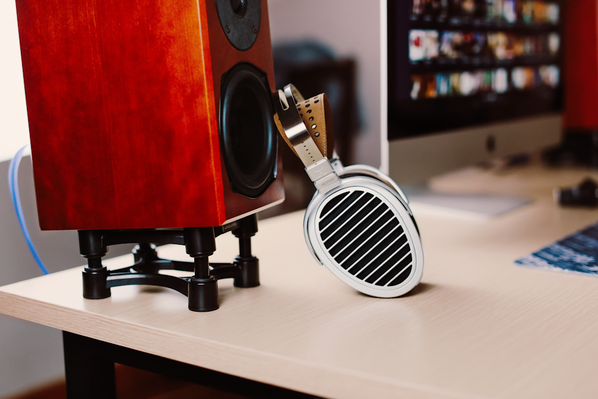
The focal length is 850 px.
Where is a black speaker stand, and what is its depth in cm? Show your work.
Location: (154, 264)
Edge pixels: (88, 262), (256, 261)
Size in pixels = √((256 − 88)² + (262 − 261)²) = 168 px
Physical size ≈ 16.5 cm
Distance from the camera = focal length × physical size / size in pixels = 850 × 16.5 / 168 = 83.5 cm
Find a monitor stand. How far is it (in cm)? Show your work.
Location: (460, 202)
Edge pixels: (408, 197), (528, 202)
Size in pixels = √((528 − 408)² + (202 − 197)²) = 120 px
Physical size ≈ 18.4 cm
Distance from the camera = focal length × physical size / size in pixels = 850 × 18.4 / 120 = 130.3 cm
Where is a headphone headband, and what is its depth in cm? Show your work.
Location: (306, 136)
Edge pixels: (288, 84), (329, 187)
Size in pixels = √((329 − 288)² + (187 − 84)²) = 111 px
Physical size ≈ 10.5 cm
Distance from the camera = focal length × physical size / size in pixels = 850 × 10.5 / 111 = 80.4 cm
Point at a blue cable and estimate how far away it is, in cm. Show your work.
Location: (18, 204)
Edge pixels: (17, 151), (44, 273)
Size in pixels = √((44 − 17)² + (273 − 151)²) = 125 px
Physical size ≈ 14.9 cm
Distance from the camera = focal length × physical size / size in pixels = 850 × 14.9 / 125 = 101.3 cm
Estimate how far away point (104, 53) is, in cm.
78.2
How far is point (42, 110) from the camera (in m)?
0.818
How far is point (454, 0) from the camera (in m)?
1.241
